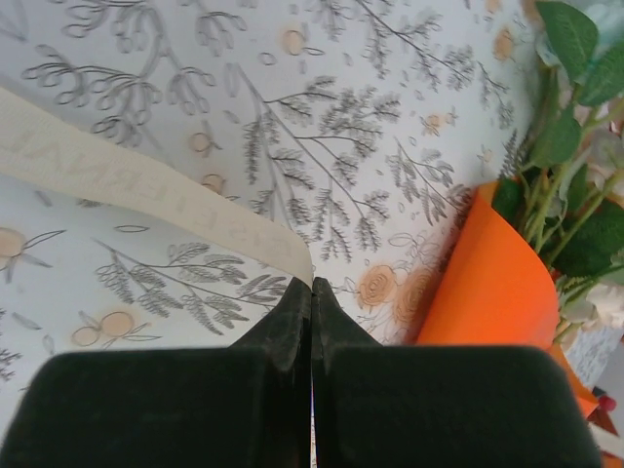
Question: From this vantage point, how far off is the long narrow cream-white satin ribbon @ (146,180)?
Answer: 133 millimeters

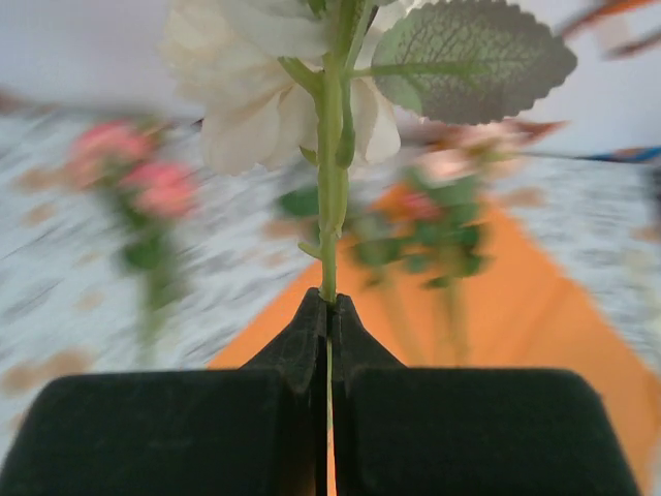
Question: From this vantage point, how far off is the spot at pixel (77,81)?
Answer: 421 millimeters

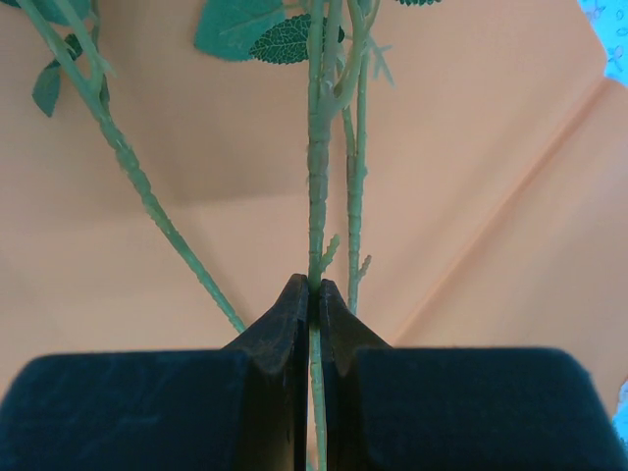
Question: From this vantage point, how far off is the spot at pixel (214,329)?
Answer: 186 millimeters

